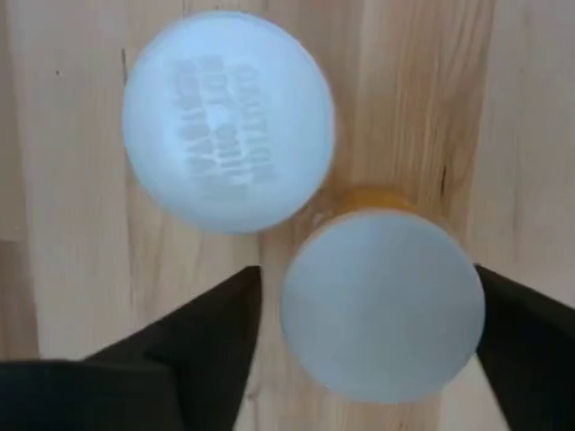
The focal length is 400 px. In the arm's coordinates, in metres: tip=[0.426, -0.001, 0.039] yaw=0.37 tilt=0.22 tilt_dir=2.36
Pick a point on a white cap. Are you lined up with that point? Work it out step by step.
White cap: pixel (228, 118)
Where the gripper would land: (360, 284)
Gap right in the picture: about -0.027 m
Gap up in the picture: about 0.043 m
Picture right, in the arm's axes = (cos(yaw), sin(yaw)) = (cos(0.37), sin(0.37)) = (0.932, 0.362)
Picture up, in the arm's axes = (-sin(yaw), cos(yaw)) = (-0.362, 0.932)
Move = gap right * picture right + gap up * picture up = -0.027 * (0.932, 0.362) + 0.043 * (-0.362, 0.932) = (-0.041, 0.030) m
Target = tip + move = (0.426, -0.001) + (-0.041, 0.030) = (0.385, 0.029) m
Length of the move = sqrt((-0.041)^2 + 0.030^2) = 0.051 m
Lined up (within 0.02 m)? 0.051 >= 0.02, so no
